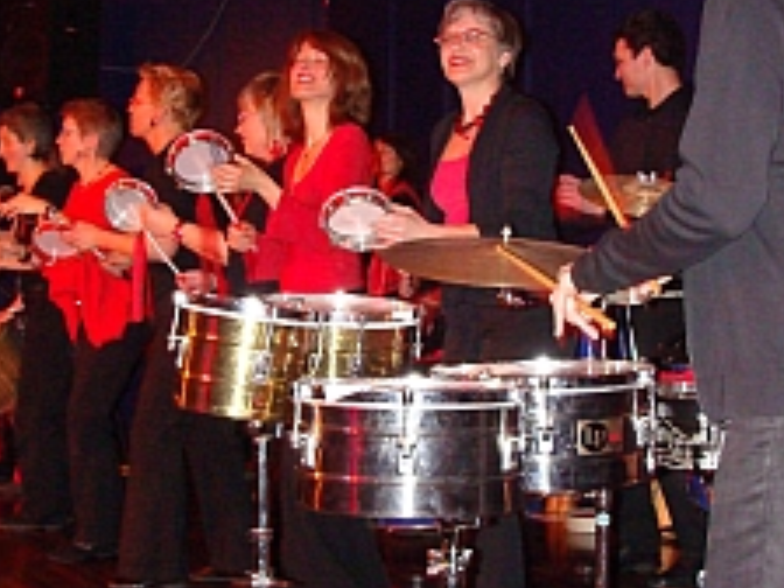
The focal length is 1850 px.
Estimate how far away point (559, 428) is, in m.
3.25
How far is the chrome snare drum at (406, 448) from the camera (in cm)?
307.8
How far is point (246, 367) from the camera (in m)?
3.68
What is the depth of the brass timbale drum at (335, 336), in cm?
371.9
